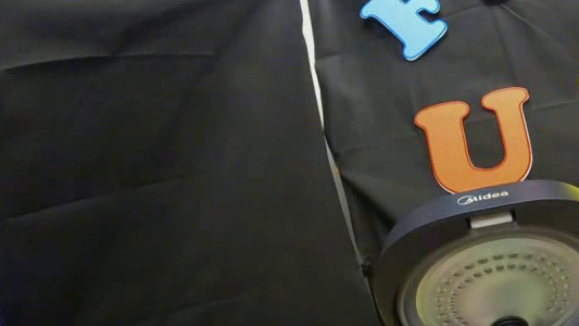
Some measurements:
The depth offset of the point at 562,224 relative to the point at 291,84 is -0.88m.
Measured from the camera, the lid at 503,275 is 0.22m away.
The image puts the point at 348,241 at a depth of 1.01m.
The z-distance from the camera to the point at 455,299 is 0.25m.
